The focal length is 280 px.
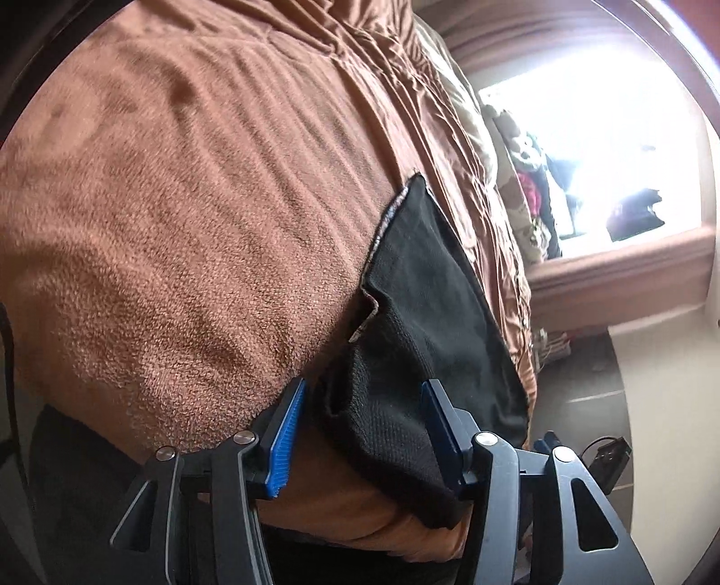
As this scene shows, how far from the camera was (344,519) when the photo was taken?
0.11 meters

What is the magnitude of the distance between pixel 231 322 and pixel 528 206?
1934 mm

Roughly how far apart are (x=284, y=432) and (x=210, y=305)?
5.2cm

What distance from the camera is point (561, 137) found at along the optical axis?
155.3 cm

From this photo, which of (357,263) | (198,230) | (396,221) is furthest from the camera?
(396,221)

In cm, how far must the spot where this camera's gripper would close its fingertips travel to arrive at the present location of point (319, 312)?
4.1

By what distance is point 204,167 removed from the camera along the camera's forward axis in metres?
0.09

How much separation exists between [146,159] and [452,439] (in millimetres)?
148

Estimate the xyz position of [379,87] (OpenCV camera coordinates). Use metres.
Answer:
(0.028, -0.360, 0.339)

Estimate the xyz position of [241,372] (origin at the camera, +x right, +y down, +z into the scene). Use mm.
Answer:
(-46, 23, 96)

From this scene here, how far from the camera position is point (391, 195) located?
0.815ft

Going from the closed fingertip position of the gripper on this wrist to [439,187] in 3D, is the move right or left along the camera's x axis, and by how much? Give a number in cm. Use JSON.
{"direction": "right", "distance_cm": 12.3}

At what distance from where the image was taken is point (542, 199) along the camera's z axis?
5.057 feet

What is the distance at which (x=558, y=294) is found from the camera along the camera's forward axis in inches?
63.70

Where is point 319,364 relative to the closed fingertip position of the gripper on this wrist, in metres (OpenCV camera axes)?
(-0.020, -0.009, 0.001)

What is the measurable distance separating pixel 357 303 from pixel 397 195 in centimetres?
14.5

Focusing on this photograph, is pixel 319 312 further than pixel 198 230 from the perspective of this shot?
Yes

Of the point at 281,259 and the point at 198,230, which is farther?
the point at 281,259

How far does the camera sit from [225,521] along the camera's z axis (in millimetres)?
43

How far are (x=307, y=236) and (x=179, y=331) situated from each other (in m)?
0.08

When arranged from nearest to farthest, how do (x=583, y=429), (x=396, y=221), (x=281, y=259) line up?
(x=281, y=259), (x=396, y=221), (x=583, y=429)

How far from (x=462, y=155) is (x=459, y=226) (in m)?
0.25

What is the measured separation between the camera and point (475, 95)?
1.13 m

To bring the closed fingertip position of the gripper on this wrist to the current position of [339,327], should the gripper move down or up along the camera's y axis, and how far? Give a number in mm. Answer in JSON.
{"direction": "up", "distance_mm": 26}

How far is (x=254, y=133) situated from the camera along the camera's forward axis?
0.12 meters

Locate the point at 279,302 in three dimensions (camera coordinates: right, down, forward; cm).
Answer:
(-3.6, -0.4, 11.6)

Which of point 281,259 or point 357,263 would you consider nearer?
point 281,259
